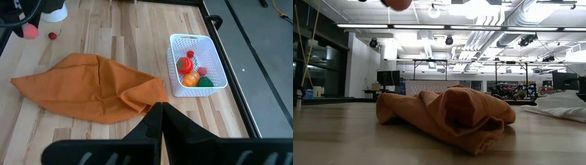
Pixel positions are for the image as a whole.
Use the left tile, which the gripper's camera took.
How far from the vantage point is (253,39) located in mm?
2081

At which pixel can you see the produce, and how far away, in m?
(193,73), 0.474 m

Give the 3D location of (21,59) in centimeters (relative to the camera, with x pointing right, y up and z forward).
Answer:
(-37.7, 6.7, 43.4)

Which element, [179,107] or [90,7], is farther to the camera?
[90,7]

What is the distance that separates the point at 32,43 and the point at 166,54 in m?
0.439

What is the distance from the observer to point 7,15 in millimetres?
204

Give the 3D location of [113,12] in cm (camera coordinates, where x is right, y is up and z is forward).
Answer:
(-14.6, 28.4, 60.0)

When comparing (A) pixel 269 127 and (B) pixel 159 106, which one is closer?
(B) pixel 159 106

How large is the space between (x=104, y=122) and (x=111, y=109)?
1.50 inches

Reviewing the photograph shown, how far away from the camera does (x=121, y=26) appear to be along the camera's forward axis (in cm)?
56.8

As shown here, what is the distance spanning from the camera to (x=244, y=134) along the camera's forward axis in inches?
17.41

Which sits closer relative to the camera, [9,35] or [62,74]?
[62,74]

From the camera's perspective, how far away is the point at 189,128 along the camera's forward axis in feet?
0.218

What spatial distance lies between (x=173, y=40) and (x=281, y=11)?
3.202 metres

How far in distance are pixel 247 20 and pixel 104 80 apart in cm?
265.5

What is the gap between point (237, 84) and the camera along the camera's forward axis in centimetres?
50.5

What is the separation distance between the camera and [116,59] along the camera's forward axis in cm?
49.2

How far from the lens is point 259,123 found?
1.457 metres
